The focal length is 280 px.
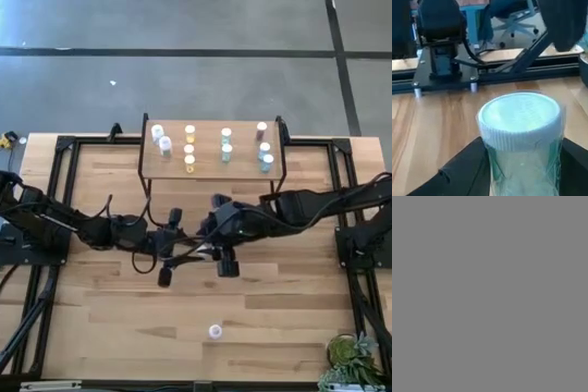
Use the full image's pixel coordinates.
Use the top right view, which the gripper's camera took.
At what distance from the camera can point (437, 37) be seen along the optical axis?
50.5 cm

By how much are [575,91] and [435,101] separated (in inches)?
10.17

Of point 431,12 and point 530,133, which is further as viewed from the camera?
point 431,12

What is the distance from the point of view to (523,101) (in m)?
0.103

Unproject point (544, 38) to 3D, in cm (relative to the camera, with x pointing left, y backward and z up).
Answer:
(-10.2, -52.7, 11.2)

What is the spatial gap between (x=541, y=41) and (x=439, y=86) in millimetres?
211

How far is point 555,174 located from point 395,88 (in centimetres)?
49.7

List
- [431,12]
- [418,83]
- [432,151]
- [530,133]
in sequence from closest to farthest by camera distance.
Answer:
[530,133] → [432,151] → [431,12] → [418,83]

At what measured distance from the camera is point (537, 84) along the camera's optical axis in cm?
54.7

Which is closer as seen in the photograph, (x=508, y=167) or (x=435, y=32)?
(x=508, y=167)

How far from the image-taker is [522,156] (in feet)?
0.298

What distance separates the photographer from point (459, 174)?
0.239 feet

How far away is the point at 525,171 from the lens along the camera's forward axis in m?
0.093

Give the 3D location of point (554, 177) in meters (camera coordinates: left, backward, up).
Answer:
(-0.023, -0.099, -0.028)

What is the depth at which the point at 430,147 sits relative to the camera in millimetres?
402

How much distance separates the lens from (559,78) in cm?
56.3

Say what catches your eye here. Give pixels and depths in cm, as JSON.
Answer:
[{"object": "teal medicine bottle", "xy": [521, 164], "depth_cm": 9.2}]

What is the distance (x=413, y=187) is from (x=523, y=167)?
0.921 ft
